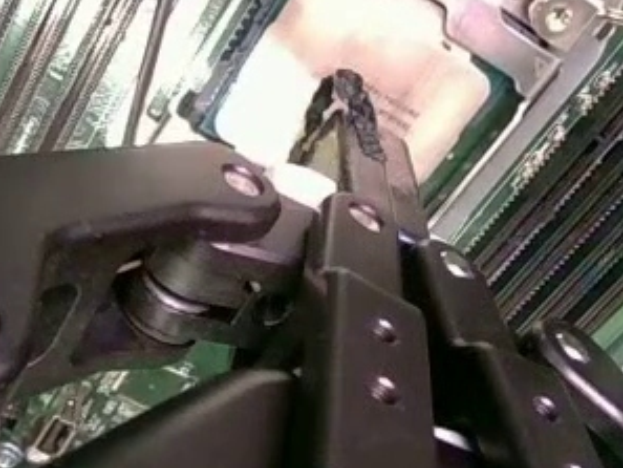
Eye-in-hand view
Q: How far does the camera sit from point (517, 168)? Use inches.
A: 7.0 in
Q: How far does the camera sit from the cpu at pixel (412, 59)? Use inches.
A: 6.2 in
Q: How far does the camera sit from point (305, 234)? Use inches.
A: 4.9 in
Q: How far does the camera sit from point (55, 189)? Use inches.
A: 3.7 in
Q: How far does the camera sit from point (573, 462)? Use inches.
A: 3.5 in
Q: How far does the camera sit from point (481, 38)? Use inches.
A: 6.2 in
